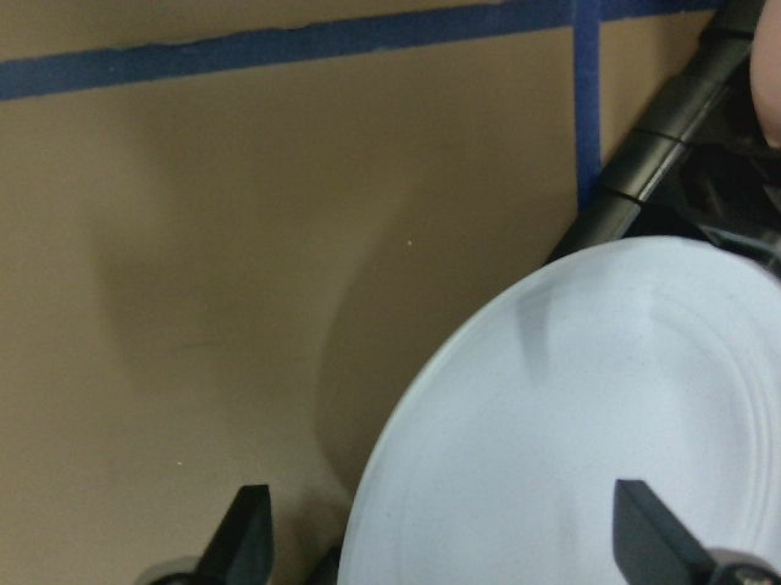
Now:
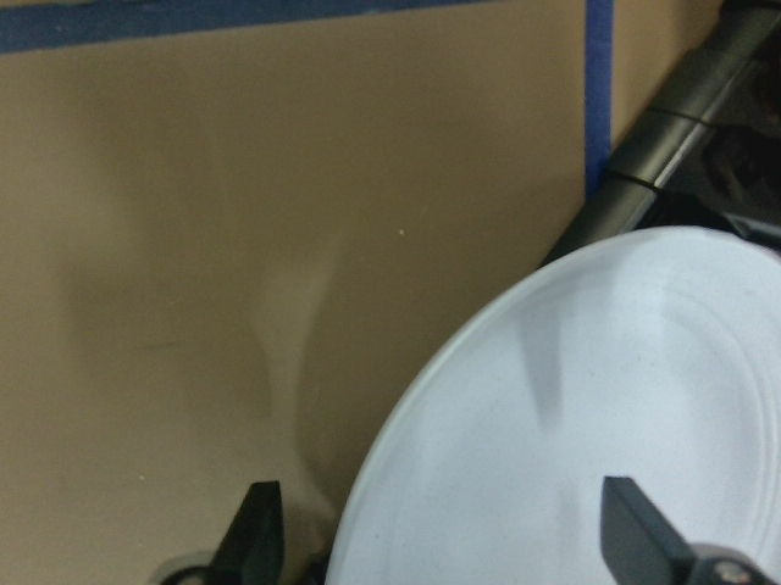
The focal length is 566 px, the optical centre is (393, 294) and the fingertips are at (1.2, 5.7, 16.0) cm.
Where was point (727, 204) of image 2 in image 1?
[702, 216]
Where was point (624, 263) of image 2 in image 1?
[612, 269]
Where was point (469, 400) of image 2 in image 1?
[473, 394]
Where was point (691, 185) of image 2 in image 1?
[670, 199]
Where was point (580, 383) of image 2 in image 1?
[574, 381]
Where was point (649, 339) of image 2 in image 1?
[640, 340]
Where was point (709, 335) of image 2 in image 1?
[697, 337]
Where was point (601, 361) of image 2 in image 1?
[594, 360]
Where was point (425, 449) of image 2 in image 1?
[430, 439]
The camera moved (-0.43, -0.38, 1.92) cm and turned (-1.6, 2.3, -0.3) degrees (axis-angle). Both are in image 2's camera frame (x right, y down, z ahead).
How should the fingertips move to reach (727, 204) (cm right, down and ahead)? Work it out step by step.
In image 1: (702, 216)
Lens distortion: small
Corrected for the turn = (702, 216) rotated by (1.6, -2.3, 0.3) degrees = (675, 203)
Disparity in x = 675 - 727 = -52 px
Pixels from centre = 675 - 393 = 282 px
Depth = (focal length × move right - pixels from centre × move ahead) / disparity = (566 × (-0.43) - 282 × 1.92) / (-52) = (-243.38 - 541.44) / (-52) = -784.82 / (-52) = 15.1 cm
Right of the camera = (x - centre x) × depth / focal length = (727 - 393) × 15.1 / 566 = 8.9 cm
Down from the camera = (y - centre y) × depth / focal length = (204 - 294) × 15.1 / 566 = -2.4 cm
From the fingertips = (right, down, depth) - fingertips = (8.9, -2.4, 15.1) - (1.2, 5.7, 16.0) = (7.7, -8.1, -0.9) cm
Between the fingers? no
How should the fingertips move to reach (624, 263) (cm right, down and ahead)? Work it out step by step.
In image 1: (612, 269)
Lens distortion: small
Corrected for the turn = (612, 269) rotated by (1.6, -2.3, 0.3) degrees = (587, 255)
Disparity in x = 587 - 624 = -37 px
Pixels from centre = 587 - 393 = 194 px
Depth = (focal length × move right - pixels from centre × move ahead) / disparity = (566 × (-0.43) - 194 × 1.92) / (-37) = (-243.38 - 372.48) / (-37) = -615.86 / (-37) = 16.6 cm
Right of the camera = (x - centre x) × depth / focal length = (624 - 393) × 16.6 / 566 = 6.8 cm
Down from the camera = (y - centre y) × depth / focal length = (263 - 294) × 16.6 / 566 = -0.9 cm
From the fingertips = (right, down, depth) - fingertips = (6.8, -0.9, 16.6) - (1.2, 5.7, 16.0) = (5.6, -6.6, 0.6) cm
Between the fingers? no
